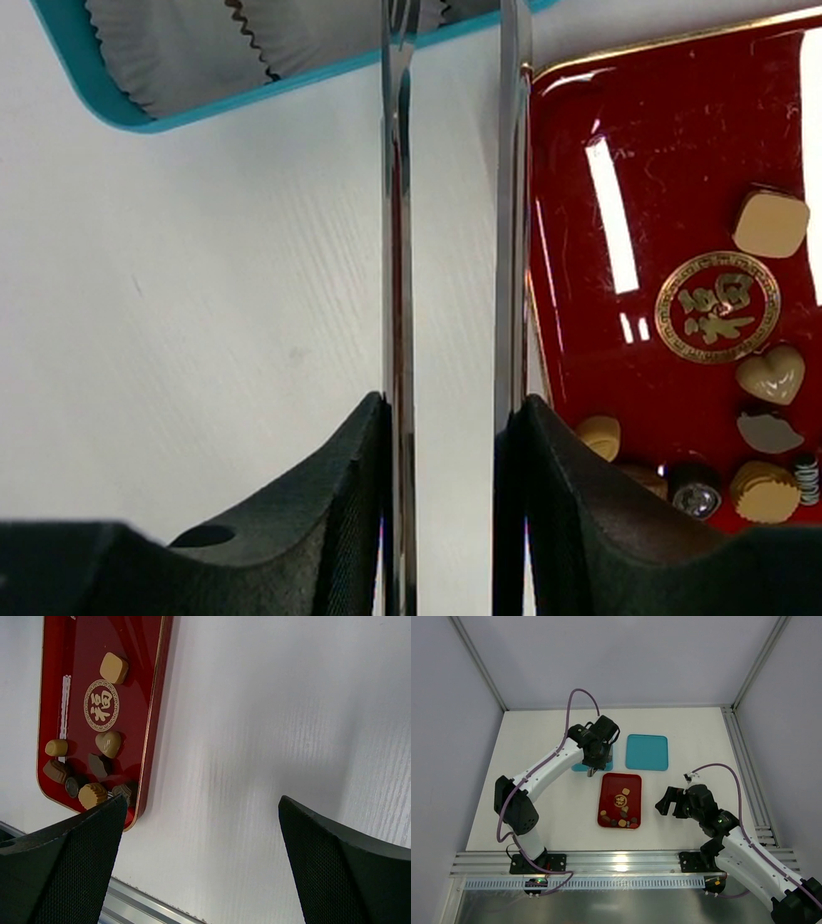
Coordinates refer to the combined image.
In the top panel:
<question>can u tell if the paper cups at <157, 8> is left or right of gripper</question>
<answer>left</answer>
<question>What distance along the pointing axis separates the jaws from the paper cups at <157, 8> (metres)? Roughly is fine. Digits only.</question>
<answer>0.19</answer>
